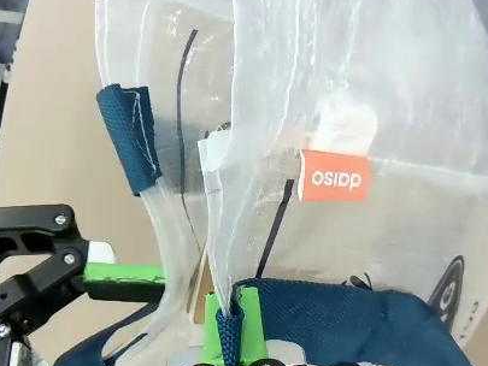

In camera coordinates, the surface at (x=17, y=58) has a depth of 58.6cm.
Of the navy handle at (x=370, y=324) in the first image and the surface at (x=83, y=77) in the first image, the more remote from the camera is the surface at (x=83, y=77) in the first image.
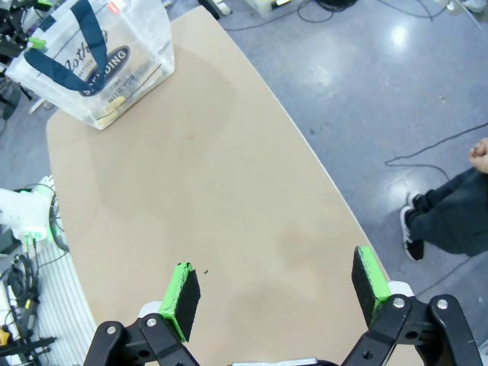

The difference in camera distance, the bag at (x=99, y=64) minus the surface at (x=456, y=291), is -64.2cm.
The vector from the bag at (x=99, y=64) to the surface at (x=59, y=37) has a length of 11.1cm.
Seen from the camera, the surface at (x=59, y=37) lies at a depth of 37.2cm.
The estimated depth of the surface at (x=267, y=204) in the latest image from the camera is 49.6cm.
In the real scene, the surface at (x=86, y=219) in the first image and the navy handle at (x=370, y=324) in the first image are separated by 43.6cm, point to point.
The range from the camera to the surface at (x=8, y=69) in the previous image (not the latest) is 209.4cm.
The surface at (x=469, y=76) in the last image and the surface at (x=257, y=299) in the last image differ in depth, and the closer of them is the surface at (x=257, y=299) in the last image.
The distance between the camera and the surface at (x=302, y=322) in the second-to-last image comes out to 15.8cm.
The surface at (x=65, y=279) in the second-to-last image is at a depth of 15.4cm.
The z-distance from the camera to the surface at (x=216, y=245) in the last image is 50.1cm.
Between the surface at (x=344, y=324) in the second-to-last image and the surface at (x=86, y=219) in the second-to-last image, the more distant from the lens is the surface at (x=86, y=219) in the second-to-last image.
